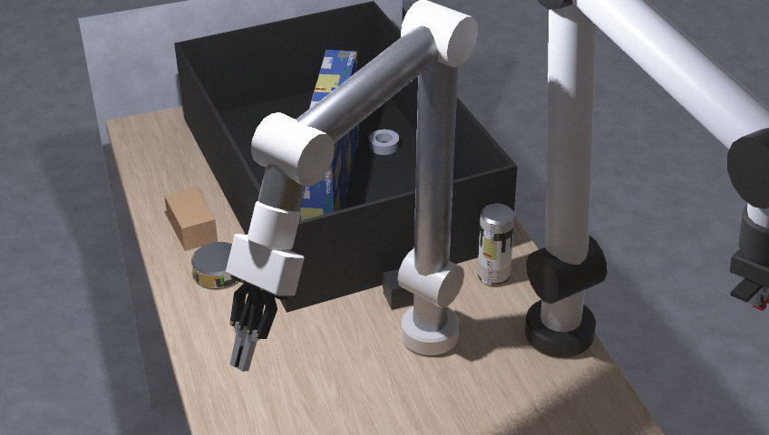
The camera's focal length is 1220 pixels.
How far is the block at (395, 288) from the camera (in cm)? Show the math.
Physical size: about 5.9 cm
Opposite edges: (388, 272), (404, 306)
Size in the image = sqrt((404 - 388)^2 + (306 - 272)^2) = 38 px
Distance from the camera = focal length * physical size / size in the image = 1220 * 5.9 / 38 = 189.4 cm
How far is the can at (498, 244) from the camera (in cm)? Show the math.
Physical size: about 5.1 cm
Opposite edges: (479, 243), (511, 245)
Size in the image = sqrt((511 - 479)^2 + (245 - 243)^2) = 32 px
Distance from the camera = focal length * physical size / size in the image = 1220 * 5.1 / 32 = 194.4 cm
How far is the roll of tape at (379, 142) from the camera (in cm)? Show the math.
Physical size: about 5.4 cm
Opposite edges: (369, 142), (398, 142)
Size in the image = 398 - 369 = 29 px
Distance from the camera = focal length * physical size / size in the image = 1220 * 5.4 / 29 = 227.2 cm
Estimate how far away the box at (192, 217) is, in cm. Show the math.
Physical size: about 7.0 cm
Opposite edges: (171, 224), (210, 212)
Size in the image = sqrt((210 - 171)^2 + (224 - 212)^2) = 41 px
Distance from the camera = focal length * physical size / size in the image = 1220 * 7.0 / 41 = 208.3 cm
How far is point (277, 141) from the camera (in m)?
1.43
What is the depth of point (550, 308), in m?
1.82
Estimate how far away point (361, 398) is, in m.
1.79
